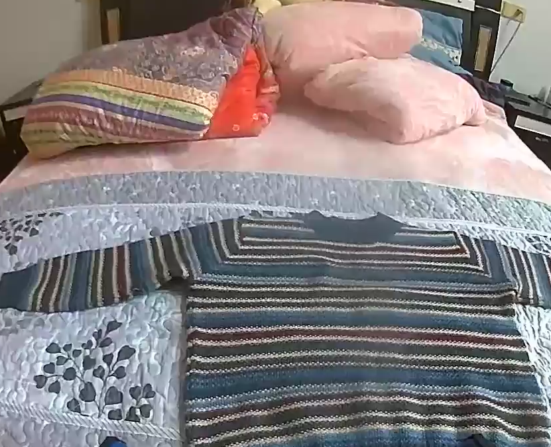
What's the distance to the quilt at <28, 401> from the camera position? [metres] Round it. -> 0.41m.
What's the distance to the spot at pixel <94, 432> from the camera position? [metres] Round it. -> 0.38m.
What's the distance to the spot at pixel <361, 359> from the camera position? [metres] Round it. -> 0.49m.
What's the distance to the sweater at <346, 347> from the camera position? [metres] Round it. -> 0.50m.
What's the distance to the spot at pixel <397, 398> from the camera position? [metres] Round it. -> 0.44m.
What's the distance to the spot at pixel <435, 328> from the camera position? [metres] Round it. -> 0.54m.
